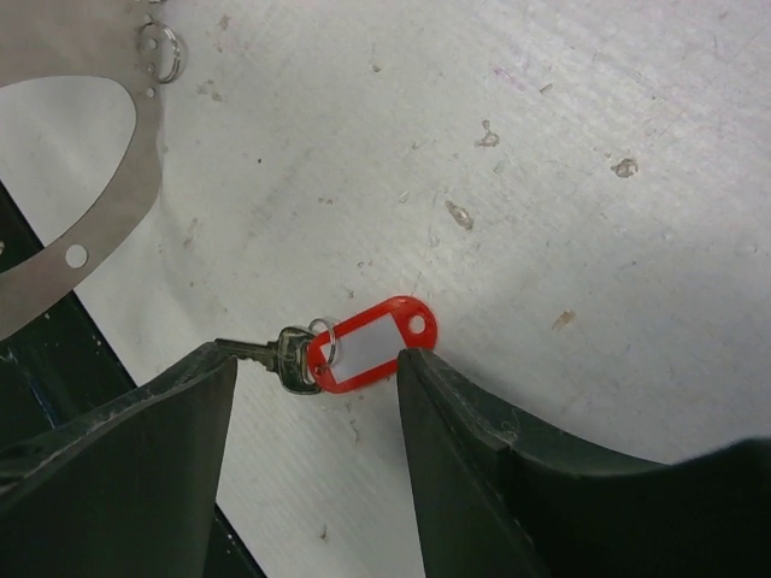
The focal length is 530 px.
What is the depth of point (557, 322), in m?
0.146
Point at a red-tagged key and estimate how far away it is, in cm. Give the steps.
Position in the image: (396, 325)
Edges: (357, 314), (387, 374)
Span in pixels = sqrt((387 - 357)^2 + (374 - 314)^2) = 67 px
Physical span ≈ 2.2 cm
Depth = focal length * physical span / span in pixels = 530 * 2.2 / 67 = 17.4 cm
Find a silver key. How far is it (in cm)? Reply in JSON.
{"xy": [280, 355], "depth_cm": 19.6}
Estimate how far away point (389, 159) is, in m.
0.169
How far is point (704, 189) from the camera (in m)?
0.126
